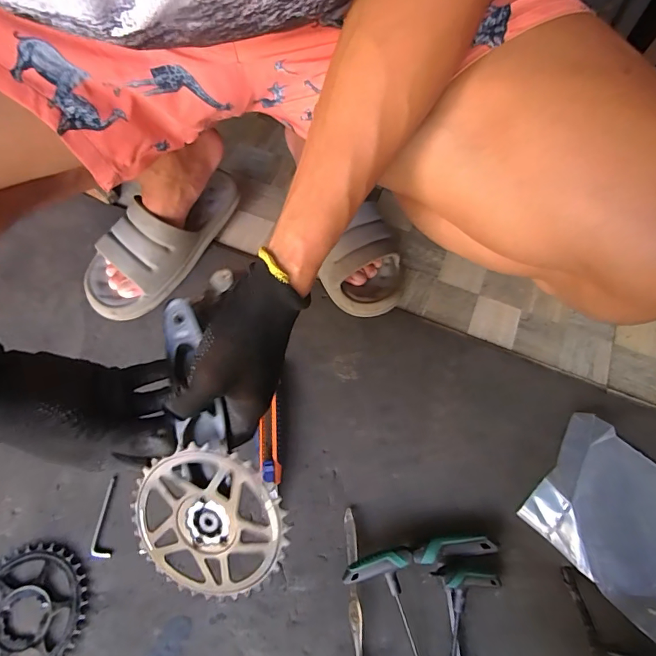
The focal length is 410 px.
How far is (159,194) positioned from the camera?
1.733 ft

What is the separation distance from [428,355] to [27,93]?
1.631 feet

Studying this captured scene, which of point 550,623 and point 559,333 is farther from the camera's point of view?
point 559,333

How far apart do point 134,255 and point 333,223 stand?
15.09 inches

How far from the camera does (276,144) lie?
722mm

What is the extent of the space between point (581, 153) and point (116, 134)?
38.4 cm

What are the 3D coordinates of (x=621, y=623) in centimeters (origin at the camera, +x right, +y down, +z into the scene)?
(31.2, 31.4, 43.5)

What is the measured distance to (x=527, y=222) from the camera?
0.891 ft

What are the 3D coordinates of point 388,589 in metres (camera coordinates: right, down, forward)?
(0.066, 0.286, 0.454)

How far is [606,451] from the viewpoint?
0.513 m

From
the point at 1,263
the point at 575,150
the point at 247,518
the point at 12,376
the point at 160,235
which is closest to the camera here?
the point at 575,150

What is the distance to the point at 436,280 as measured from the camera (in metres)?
0.632

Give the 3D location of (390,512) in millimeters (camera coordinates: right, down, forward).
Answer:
(74, 219, 491)

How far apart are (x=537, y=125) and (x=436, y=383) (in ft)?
1.182

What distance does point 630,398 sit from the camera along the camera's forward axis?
563 millimetres

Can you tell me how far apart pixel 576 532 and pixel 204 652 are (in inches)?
16.64

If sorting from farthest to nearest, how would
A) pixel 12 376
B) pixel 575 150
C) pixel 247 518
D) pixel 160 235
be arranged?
pixel 160 235 > pixel 247 518 > pixel 12 376 > pixel 575 150

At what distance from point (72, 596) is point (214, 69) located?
1.827 feet

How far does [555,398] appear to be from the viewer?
55.3 cm

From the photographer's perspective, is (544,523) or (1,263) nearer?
(544,523)

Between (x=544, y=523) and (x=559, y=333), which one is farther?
(x=559, y=333)

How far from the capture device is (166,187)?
20.64 inches

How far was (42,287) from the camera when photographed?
23.71 inches
